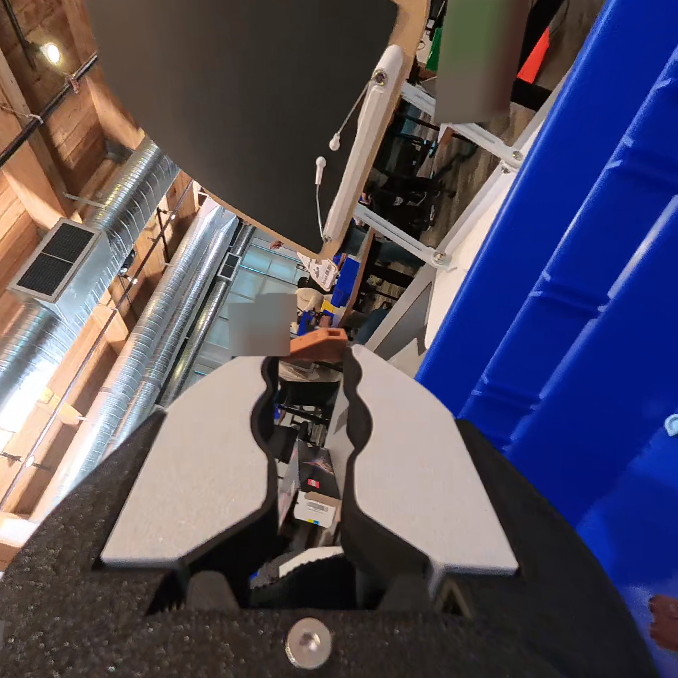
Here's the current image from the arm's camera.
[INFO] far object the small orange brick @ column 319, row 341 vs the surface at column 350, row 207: the surface at column 350, row 207
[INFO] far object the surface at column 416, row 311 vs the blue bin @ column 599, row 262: the surface at column 416, row 311
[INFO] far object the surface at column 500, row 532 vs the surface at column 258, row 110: the surface at column 258, row 110
